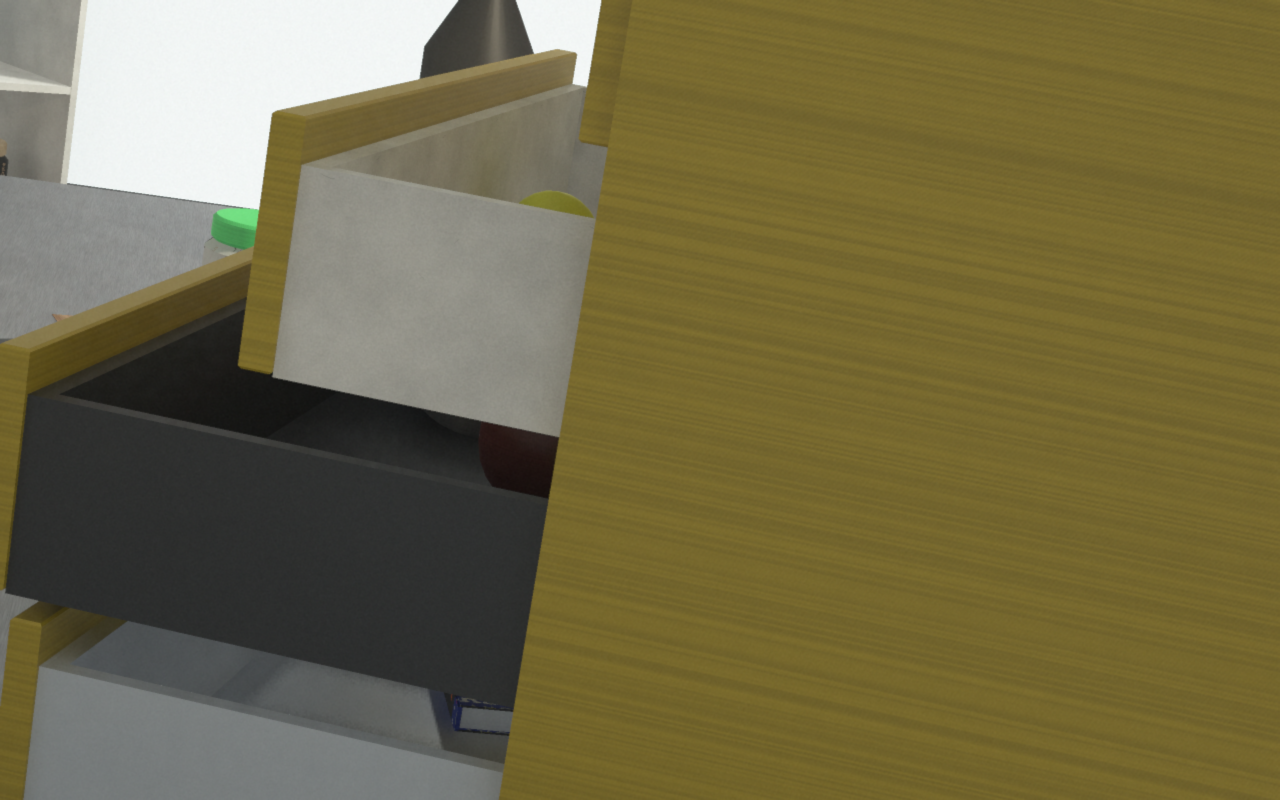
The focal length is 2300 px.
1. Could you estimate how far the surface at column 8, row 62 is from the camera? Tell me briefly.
The distance between the lens and the surface at column 8, row 62 is 2.575 meters.
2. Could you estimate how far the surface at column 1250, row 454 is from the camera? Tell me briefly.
The distance between the lens and the surface at column 1250, row 454 is 0.722 meters.
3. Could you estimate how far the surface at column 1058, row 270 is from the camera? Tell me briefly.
The distance between the lens and the surface at column 1058, row 270 is 0.722 meters.
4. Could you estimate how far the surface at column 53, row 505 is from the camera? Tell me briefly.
The distance between the lens and the surface at column 53, row 505 is 0.808 meters.
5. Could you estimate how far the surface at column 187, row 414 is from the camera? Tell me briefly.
The distance between the lens and the surface at column 187, row 414 is 0.949 meters.
